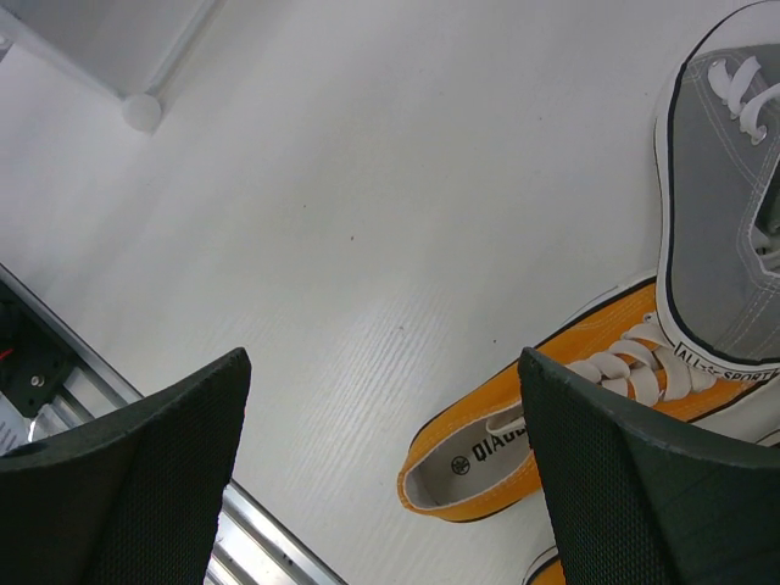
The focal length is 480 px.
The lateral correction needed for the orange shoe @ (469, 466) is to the right.
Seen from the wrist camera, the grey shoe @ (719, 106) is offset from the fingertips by 18.9 cm to the right.
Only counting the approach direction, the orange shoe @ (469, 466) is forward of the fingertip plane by 2.9 cm.
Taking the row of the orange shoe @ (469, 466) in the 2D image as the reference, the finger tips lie above it.
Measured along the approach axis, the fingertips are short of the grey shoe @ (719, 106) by 16.9 cm.
